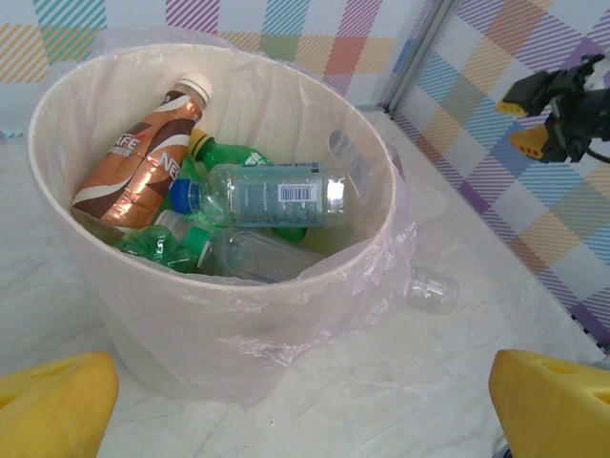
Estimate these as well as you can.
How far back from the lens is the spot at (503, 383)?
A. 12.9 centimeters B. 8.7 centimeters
B
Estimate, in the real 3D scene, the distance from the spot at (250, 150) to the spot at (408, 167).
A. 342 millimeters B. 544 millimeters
B
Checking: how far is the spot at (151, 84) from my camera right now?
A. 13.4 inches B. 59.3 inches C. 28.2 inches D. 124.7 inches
A
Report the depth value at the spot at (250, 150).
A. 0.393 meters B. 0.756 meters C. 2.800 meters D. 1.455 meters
A
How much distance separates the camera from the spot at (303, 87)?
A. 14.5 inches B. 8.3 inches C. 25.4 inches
A
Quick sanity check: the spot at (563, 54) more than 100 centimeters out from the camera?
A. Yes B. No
B
